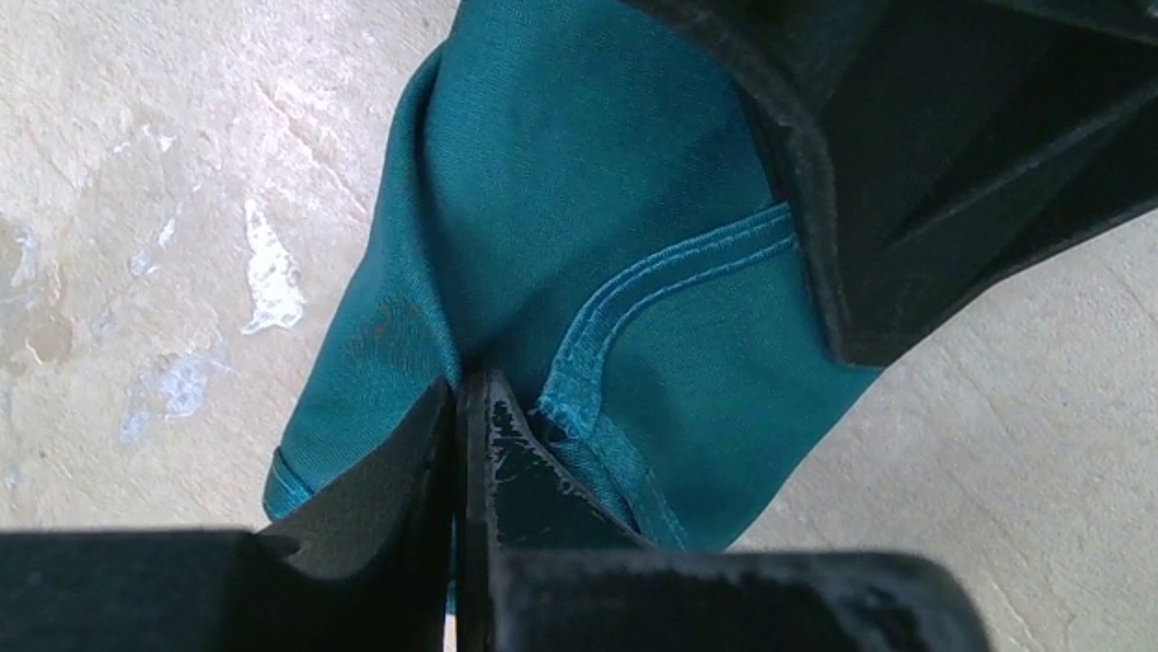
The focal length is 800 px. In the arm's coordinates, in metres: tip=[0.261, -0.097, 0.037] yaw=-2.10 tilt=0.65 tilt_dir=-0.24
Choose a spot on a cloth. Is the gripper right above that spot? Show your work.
Cloth: pixel (579, 264)
Spot straight below the gripper: (487, 366)
Offset right in the image ≈ 0.018 m
Offset up in the image ≈ 0.021 m
Image right, in the arm's axes = (cos(yaw), sin(yaw)) = (cos(-2.10), sin(-2.10)) = (-0.505, -0.863)
Image up, in the arm's axes = (-sin(yaw), cos(yaw)) = (0.863, -0.505)
Move = offset right * image right + offset up * image up = 0.018 * (-0.505, -0.863) + 0.021 * (0.863, -0.505) = (0.009, -0.026) m
Goal = tip + move = (0.261, -0.097) + (0.009, -0.026) = (0.270, -0.123) m
Length of the move = sqrt(0.009^2 + (-0.026)^2) = 0.028 m
Lined up (within 0.02 m)? 0.028 >= 0.02, so no
